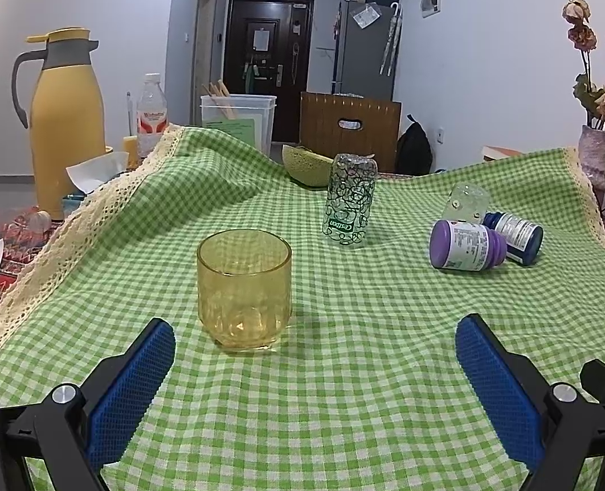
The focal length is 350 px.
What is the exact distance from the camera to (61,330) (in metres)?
0.259

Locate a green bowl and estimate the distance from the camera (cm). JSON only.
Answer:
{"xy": [309, 173], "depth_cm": 69.3}

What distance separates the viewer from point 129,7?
2.126 m

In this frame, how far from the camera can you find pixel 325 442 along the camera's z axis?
21.4 cm

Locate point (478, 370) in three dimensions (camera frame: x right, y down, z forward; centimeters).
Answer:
(5.4, 4.0, 9.5)

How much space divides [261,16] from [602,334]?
16.821ft

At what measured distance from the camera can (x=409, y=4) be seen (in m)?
2.386

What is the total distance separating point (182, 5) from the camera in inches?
96.52

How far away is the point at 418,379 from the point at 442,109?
2.160 m

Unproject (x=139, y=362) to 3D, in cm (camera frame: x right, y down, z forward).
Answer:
(-4.6, 3.4, 8.9)

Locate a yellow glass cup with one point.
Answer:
(244,289)

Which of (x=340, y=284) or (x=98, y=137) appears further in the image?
(x=98, y=137)

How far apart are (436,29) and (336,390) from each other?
250.1cm

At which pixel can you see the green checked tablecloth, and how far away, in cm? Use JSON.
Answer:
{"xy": [346, 409], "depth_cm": 24.2}

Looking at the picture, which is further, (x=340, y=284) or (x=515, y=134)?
(x=515, y=134)

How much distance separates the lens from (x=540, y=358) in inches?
11.12

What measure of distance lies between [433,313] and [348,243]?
0.165 m

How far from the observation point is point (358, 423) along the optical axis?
0.740 feet

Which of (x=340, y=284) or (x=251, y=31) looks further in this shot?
(x=251, y=31)

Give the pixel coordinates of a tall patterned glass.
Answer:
(351, 201)

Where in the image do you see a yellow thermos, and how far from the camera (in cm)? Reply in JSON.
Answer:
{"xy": [58, 124], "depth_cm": 42.0}

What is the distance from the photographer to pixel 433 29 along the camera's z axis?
2.000 metres
